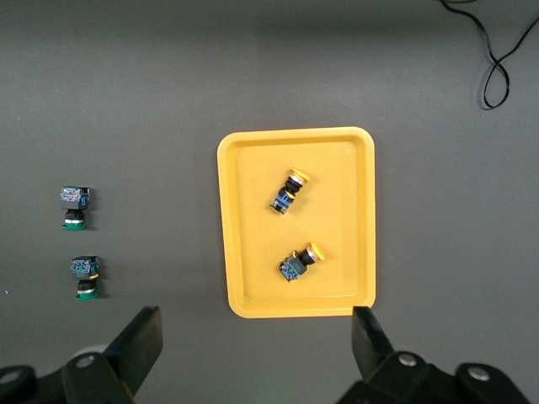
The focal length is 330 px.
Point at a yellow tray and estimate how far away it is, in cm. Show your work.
Location: (330, 214)
Edges: (294, 129), (302, 316)
Span in pixels = sqrt((302 - 294)**2 + (316 - 129)**2) = 187 px
True span ~ 33.4 cm
Distance = focal length * true span / span in pixels = 330 * 33.4 / 187 = 58.9 cm
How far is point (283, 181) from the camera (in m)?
0.585
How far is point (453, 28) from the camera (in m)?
0.537
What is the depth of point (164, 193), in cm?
60.0
